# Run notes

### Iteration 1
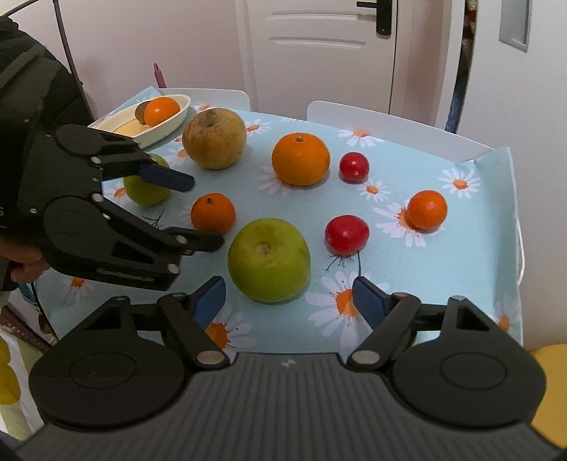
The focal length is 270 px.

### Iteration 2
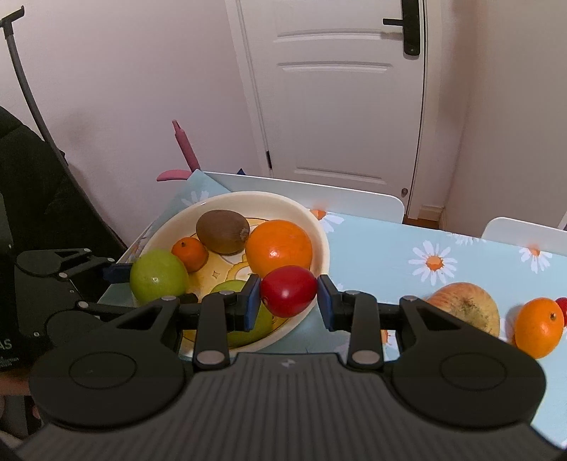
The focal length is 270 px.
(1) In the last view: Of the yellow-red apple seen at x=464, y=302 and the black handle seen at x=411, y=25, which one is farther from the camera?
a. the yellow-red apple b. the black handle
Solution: b
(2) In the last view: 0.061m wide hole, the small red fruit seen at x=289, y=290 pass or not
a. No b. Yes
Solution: b
